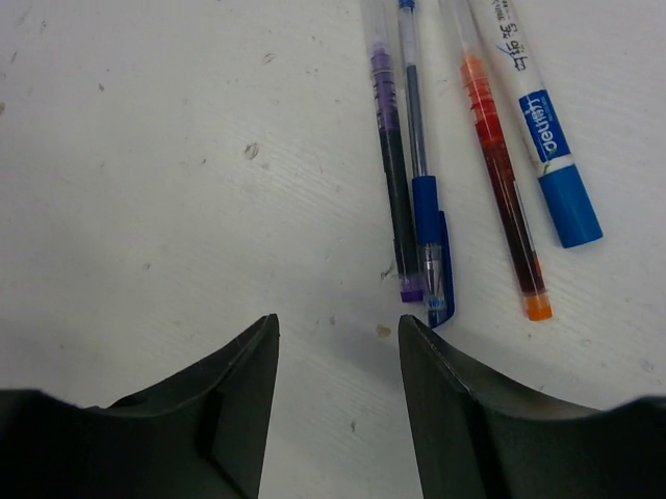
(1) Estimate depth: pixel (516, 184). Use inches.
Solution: 6.5 in
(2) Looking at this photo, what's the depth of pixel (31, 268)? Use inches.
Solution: 9.1 in
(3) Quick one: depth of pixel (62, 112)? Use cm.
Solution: 22.6 cm
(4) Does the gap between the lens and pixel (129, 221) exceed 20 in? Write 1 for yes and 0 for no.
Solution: 0
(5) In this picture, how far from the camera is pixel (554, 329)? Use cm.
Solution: 17.1 cm
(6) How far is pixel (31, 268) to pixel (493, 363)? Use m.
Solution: 0.252 m
